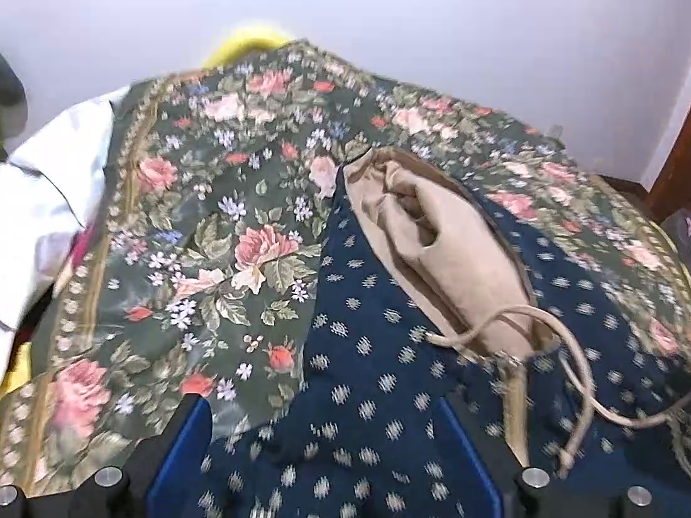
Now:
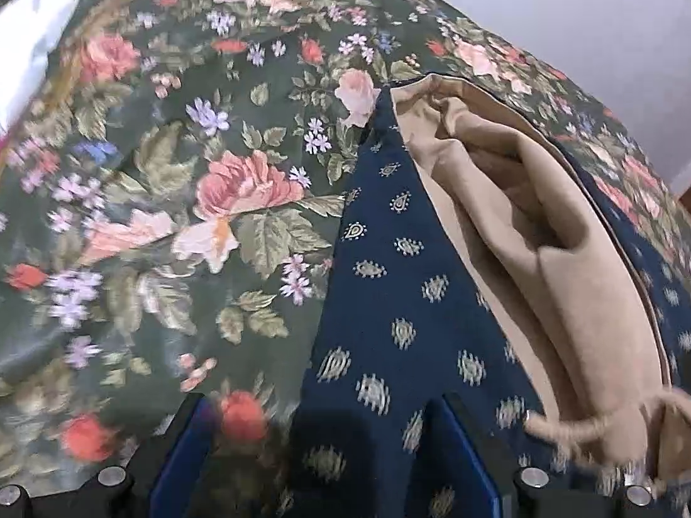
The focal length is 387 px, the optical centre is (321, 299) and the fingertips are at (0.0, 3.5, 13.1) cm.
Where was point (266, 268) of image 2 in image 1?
[282, 288]
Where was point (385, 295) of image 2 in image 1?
[344, 288]
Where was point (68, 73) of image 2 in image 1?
[130, 185]
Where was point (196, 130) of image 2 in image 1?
[227, 217]
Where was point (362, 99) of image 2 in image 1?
[328, 176]
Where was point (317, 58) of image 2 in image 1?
[293, 155]
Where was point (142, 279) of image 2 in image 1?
[217, 301]
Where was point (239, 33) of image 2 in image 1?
[239, 144]
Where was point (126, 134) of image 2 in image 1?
[185, 224]
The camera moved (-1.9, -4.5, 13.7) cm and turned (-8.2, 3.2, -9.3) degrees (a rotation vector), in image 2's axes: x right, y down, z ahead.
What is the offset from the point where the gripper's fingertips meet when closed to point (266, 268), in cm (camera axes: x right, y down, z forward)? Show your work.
Same point in image 1: (282, 288)
Lens distortion: small
With the camera's turn undone = (282, 288) rotated by (8.2, -3.2, 9.3) degrees = (266, 224)
Disparity in y = 224 - 268 = -44 px
Pixels from centre = 224 - 299 = -75 px
Depth = (focal length * move down - pixels from centre * move ahead) / disparity = (387 * (-4.5) - (-75) * 13.7) / (-44) = (-1741.5 - (-1027.5)) / (-44) = -714 / (-44) = 16.2 cm
Right of the camera = (x - centre x) * depth / focal length = (266 - 321) * 16.2 / 387 = -2.3 cm
Down from the camera = (y - centre y) * depth / focal length = (268 - 299) * 16.2 / 387 = -1.3 cm
Offset = (right, down, depth) - fingertips = (-2.3, -1.3, 16.2) - (0.0, 3.5, 13.1) = (-2.3, -4.8, 3.1) cm
Between the fingers? no
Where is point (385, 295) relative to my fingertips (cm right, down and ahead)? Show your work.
Same point in image 1: (344, 288)
Lens distortion: small
With the camera's turn undone = (344, 288) rotated by (8.2, -3.2, 9.3) degrees = (329, 234)
Disparity in y = 234 - 295 = -61 px
Pixels from centre = 234 - 299 = -65 px
Depth = (focal length * move down - pixels from centre * move ahead) / disparity = (387 * (-4.5) - (-65) * 13.7) / (-61) = (-1741.5 - (-890.5)) / (-61) = -851 / (-61) = 14.0 cm
Right of the camera = (x - centre x) * depth / focal length = (385 - 321) * 14.0 / 387 = 2.3 cm
Down from the camera = (y - centre y) * depth / focal length = (295 - 299) * 14.0 / 387 = -0.1 cm
Offset = (right, down, depth) - fingertips = (2.3, -0.1, 14.0) - (0.0, 3.5, 13.1) = (2.3, -3.6, 0.9) cm
Between the fingers? no
